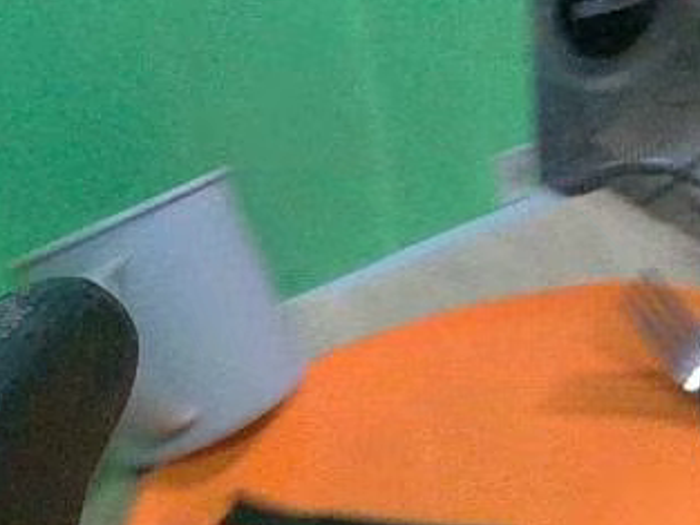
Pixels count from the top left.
(1) what depth is the spot at (12, 59) at
Reply in plain English.
Solution: Around 12.8 inches.
(2) In terms of depth, which comes first from the camera: the spot at (332, 135) or the spot at (159, 427)? Reply in plain English.
Solution: the spot at (159, 427)
(3) Need the closer of the spot at (287, 45) and the spot at (153, 217) to the camera. Reply in plain English.
Solution: the spot at (153, 217)
(4) Depth difference? the spot at (562, 434) vs. the spot at (126, 389). Reply in plain English.
Solution: Roughly 7.9 inches.
(5) how far is the spot at (153, 217) from the spot at (12, 59) in real life
Reply in plain English.
Solution: Somewhere around 3.5 inches.
